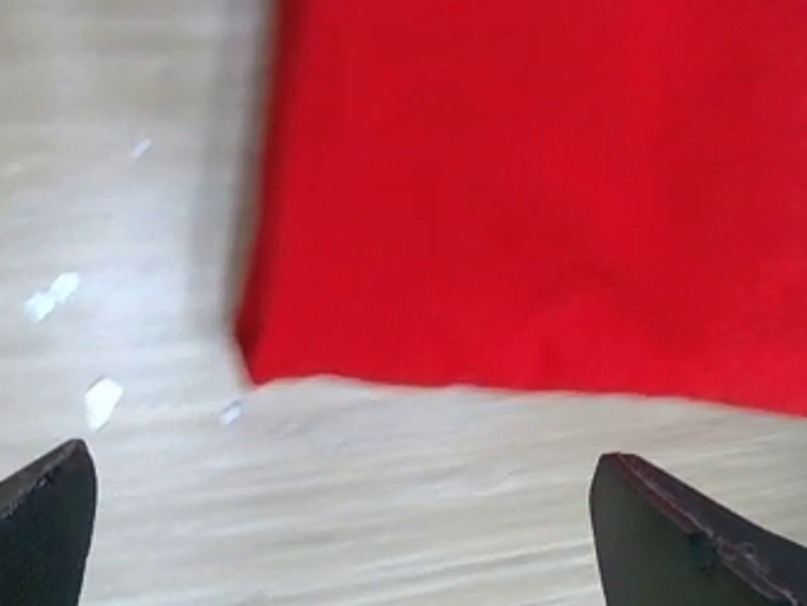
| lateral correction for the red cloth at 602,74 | 85 mm right. |
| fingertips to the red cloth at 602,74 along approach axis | 204 mm. |
